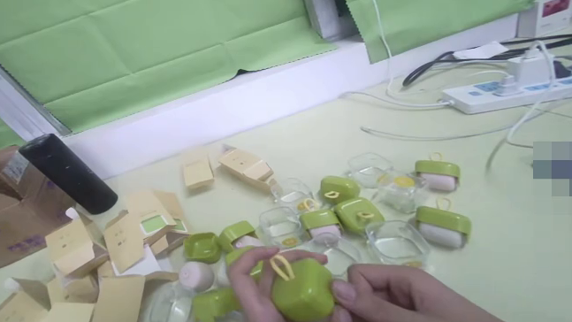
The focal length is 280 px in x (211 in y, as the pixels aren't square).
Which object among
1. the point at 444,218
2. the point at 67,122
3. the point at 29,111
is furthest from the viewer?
the point at 67,122

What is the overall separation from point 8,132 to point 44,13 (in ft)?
1.312

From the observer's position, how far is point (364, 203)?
41.4 centimetres

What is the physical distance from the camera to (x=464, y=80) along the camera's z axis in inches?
26.01

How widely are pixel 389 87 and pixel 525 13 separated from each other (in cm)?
39.5

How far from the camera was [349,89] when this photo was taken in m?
0.686

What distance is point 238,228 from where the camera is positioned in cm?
40.7

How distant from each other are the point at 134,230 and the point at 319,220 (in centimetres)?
24.7

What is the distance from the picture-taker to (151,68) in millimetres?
553

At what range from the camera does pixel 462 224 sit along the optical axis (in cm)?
38.5

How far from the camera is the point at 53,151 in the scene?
0.413m

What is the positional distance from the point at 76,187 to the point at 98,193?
0.044 meters

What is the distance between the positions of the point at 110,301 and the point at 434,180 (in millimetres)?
418

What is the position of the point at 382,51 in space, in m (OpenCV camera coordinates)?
(0.216, -0.321, 0.659)

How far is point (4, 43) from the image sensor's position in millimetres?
381

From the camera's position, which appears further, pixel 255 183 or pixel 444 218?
pixel 255 183

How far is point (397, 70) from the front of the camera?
702 mm

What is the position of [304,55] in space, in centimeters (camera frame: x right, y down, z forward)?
(5.1, -31.6, 63.8)

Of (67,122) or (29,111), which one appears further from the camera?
(67,122)

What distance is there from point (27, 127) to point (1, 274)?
0.358 metres

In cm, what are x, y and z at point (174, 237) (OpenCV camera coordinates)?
(-16.3, 14.7, 43.8)

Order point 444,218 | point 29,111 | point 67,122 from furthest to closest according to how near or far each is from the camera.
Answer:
point 67,122 > point 29,111 > point 444,218
